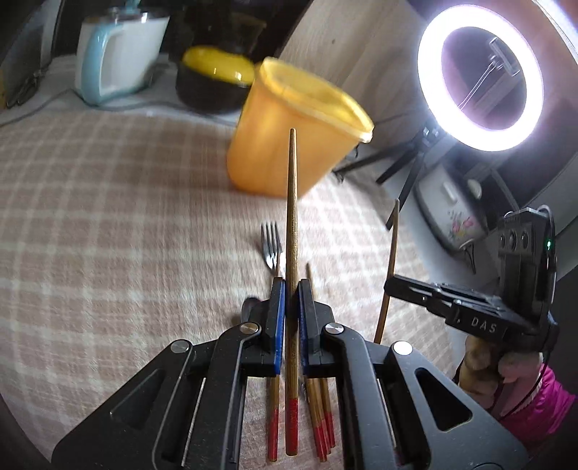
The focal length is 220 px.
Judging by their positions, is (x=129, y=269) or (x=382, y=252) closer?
(x=129, y=269)

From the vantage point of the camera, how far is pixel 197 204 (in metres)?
0.231

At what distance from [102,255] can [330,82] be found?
53.8cm

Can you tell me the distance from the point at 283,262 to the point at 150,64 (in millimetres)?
399

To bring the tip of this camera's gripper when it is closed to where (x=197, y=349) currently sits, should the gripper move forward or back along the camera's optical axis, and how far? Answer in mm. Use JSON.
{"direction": "back", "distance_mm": 63}

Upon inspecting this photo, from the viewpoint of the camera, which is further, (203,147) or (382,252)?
(382,252)

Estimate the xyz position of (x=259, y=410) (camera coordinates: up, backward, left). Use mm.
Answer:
(-160, -147, 27)

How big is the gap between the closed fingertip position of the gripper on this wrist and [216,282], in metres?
0.098

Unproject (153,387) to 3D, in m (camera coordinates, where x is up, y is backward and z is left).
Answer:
(-0.049, -0.046, 0.042)

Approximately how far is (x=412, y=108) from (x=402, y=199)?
0.405 metres

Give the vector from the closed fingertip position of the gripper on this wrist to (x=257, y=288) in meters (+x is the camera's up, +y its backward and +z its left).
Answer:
(-0.025, -0.086, 0.032)

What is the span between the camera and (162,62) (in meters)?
0.341

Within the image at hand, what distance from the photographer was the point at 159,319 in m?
0.153

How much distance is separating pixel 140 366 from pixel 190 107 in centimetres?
37.2

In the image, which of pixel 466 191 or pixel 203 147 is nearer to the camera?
pixel 203 147

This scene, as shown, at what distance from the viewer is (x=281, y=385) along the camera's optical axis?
17.0 cm

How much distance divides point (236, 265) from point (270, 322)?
144 mm

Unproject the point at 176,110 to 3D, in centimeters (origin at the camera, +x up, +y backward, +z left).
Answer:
(19.5, -29.5, 18.7)

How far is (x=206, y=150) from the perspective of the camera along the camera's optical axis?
280 mm

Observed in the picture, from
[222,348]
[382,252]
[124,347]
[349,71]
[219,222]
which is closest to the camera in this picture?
[222,348]

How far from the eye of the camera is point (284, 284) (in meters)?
0.115

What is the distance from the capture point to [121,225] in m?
0.172

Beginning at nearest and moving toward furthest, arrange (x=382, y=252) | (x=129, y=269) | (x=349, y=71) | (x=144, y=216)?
(x=129, y=269), (x=144, y=216), (x=382, y=252), (x=349, y=71)

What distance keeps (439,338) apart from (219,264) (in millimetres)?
413

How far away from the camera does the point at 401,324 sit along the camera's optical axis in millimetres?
287

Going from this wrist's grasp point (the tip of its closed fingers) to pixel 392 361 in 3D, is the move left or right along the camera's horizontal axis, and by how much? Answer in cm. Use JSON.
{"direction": "right", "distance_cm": 3.5}

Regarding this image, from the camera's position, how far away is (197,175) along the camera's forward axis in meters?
0.251
